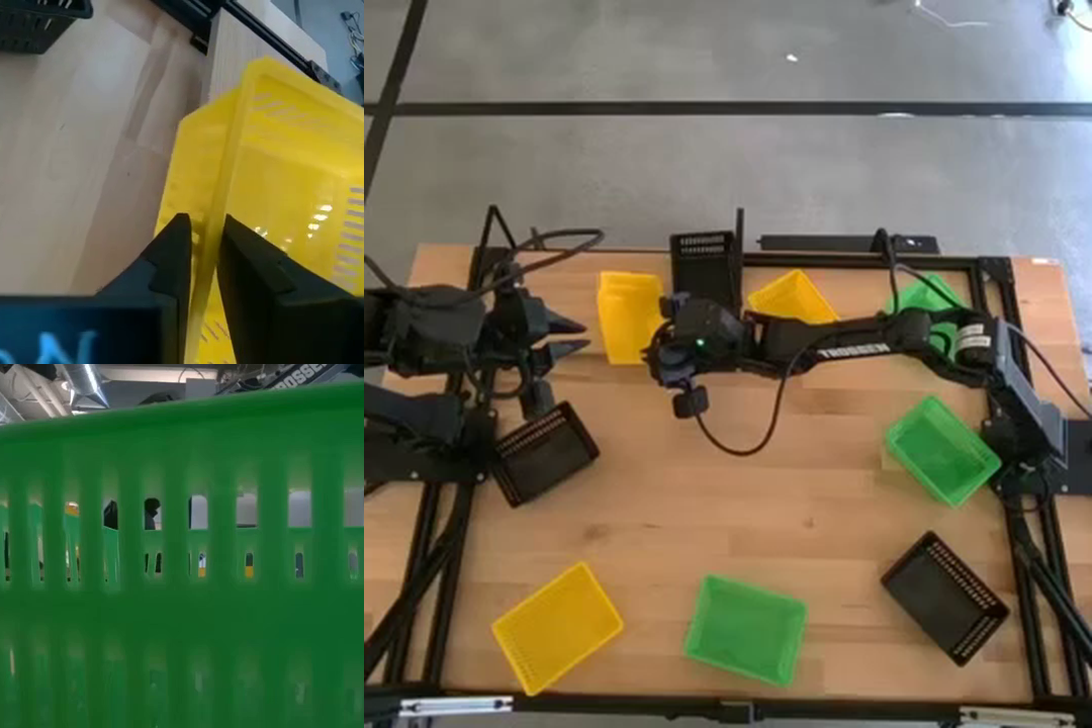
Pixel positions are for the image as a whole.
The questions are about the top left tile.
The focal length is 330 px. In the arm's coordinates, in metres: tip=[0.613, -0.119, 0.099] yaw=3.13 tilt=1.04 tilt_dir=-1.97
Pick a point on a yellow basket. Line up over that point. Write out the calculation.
Yellow basket: pixel (318, 202)
Where the gripper would land: (196, 234)
Gap right in the picture: about 0.109 m
Gap up in the picture: about 0.052 m
Picture right, in the arm's axes = (cos(yaw), sin(yaw)) = (cos(3.13), sin(3.13)) = (-1.000, 0.012)
Picture up, in the arm's axes = (-sin(yaw), cos(yaw)) = (-0.012, -1.000)
Move = gap right * picture right + gap up * picture up = 0.109 * (-1.000, 0.012) + 0.052 * (-0.012, -1.000) = (-0.110, -0.051) m
Target = tip + move = (0.613, -0.119) + (-0.110, -0.051) = (0.503, -0.170) m
Length of the move = sqrt((-0.110)^2 + (-0.051)^2) = 0.121 m
Lined up before the move (within 0.02 m)? 0.121 >= 0.02, so no
